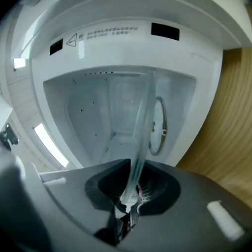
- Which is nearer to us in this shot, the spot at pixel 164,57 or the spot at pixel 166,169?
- That would be the spot at pixel 164,57.
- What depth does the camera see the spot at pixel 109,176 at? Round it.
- The spot at pixel 109,176 sits about 3 in away.
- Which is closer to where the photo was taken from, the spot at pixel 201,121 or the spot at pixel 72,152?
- That's the spot at pixel 201,121.
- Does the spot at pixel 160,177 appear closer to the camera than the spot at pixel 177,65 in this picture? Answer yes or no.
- No
